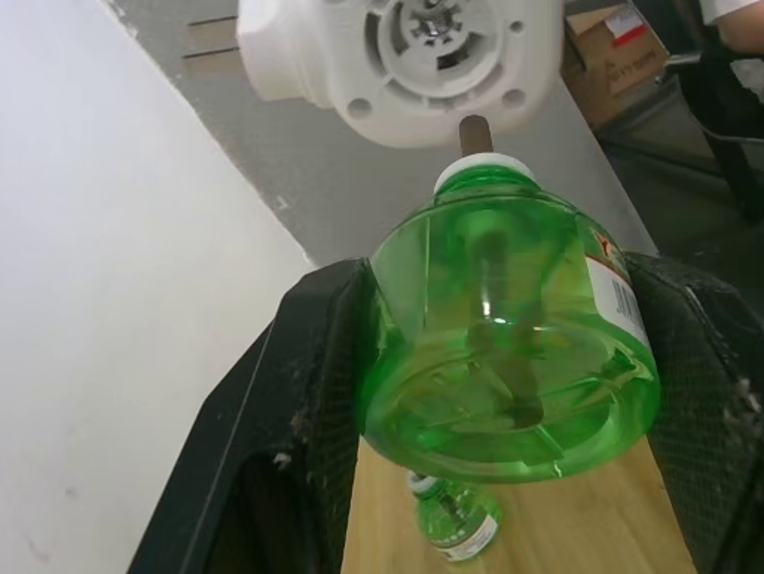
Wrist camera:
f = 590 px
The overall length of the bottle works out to 5 cm.
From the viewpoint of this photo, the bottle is 7 cm away.
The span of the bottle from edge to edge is 4 cm.
